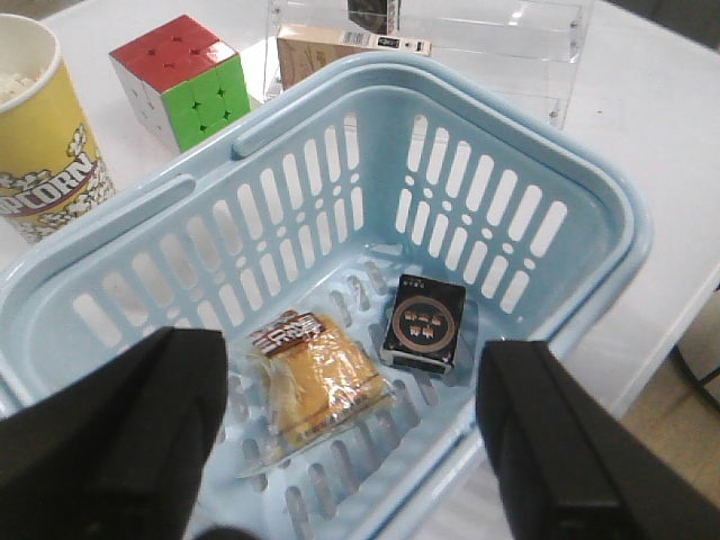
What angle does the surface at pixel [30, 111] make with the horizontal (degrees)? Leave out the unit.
83
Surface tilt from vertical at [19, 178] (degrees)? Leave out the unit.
5
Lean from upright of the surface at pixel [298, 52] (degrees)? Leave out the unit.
1
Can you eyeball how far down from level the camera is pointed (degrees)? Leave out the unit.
58
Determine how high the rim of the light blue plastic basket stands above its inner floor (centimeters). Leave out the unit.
18
